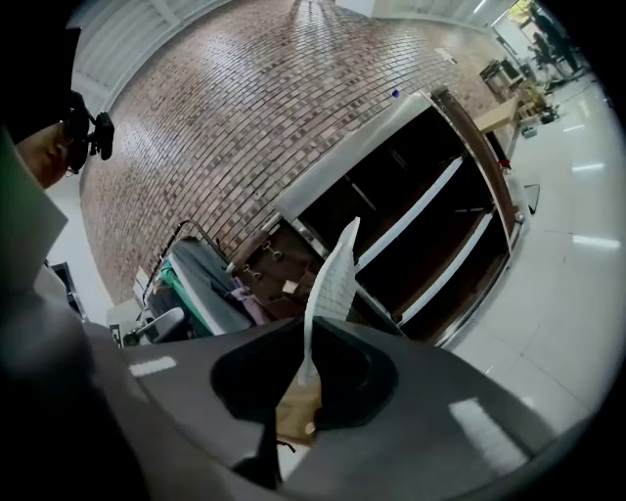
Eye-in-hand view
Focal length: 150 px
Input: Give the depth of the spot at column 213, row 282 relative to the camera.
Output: 60.1 centimetres
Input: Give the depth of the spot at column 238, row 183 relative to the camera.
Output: 89.7 centimetres
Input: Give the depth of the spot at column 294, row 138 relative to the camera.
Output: 84.9 centimetres
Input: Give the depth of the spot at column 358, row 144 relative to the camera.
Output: 38.9 centimetres
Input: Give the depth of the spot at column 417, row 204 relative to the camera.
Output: 45.2 centimetres
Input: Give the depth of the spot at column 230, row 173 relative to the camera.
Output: 88.5 centimetres
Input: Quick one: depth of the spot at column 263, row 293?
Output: 50.2 centimetres
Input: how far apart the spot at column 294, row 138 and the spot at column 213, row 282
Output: 98.2 centimetres
